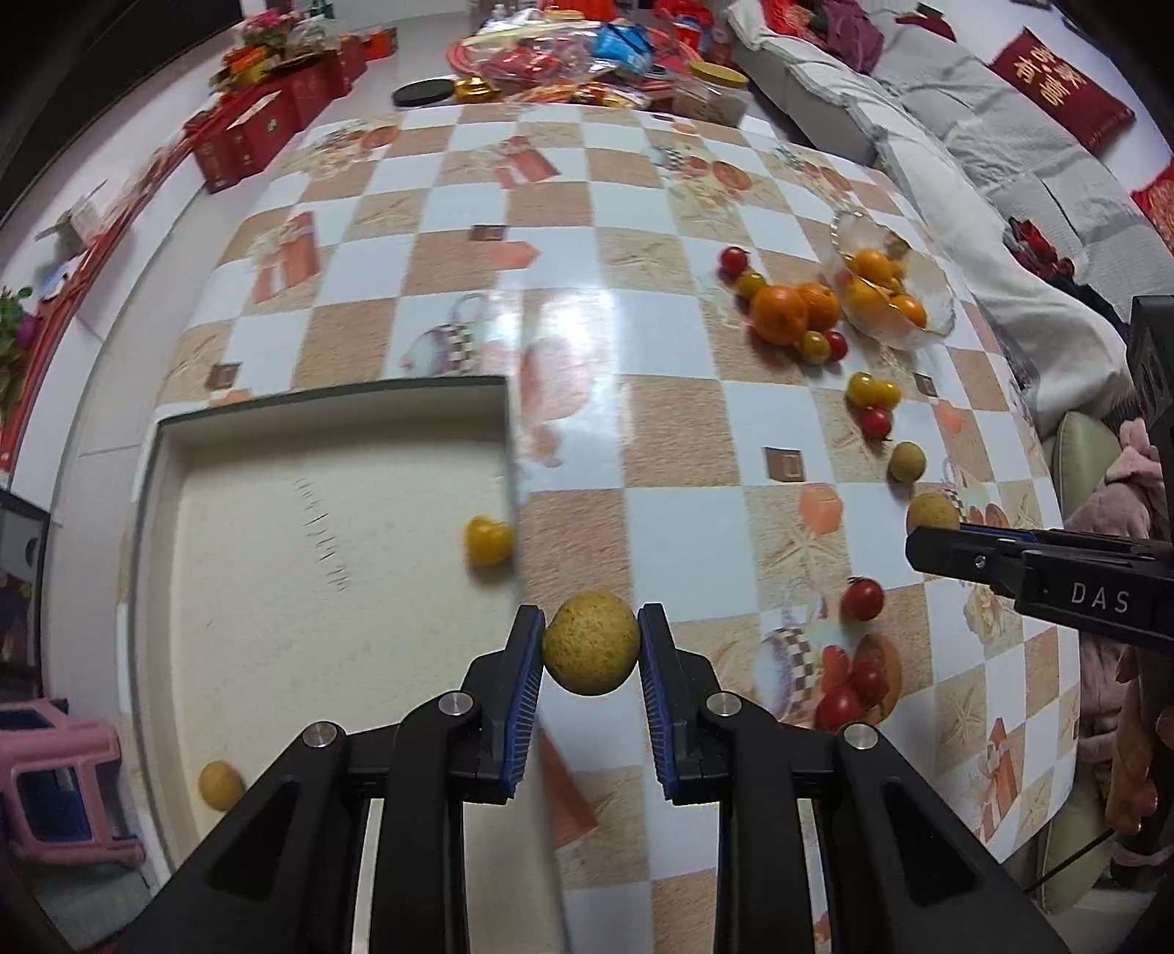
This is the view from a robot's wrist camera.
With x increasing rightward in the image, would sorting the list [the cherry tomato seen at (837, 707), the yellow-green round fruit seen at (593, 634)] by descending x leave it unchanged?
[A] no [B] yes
[B]

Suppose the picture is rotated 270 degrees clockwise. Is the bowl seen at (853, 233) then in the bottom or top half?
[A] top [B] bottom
[A]

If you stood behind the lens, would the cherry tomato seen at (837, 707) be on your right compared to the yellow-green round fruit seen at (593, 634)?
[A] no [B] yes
[B]

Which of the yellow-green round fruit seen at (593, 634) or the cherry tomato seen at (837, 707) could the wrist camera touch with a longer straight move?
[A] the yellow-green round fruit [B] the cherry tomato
[B]

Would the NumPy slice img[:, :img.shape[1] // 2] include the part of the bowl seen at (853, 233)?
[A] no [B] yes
[A]

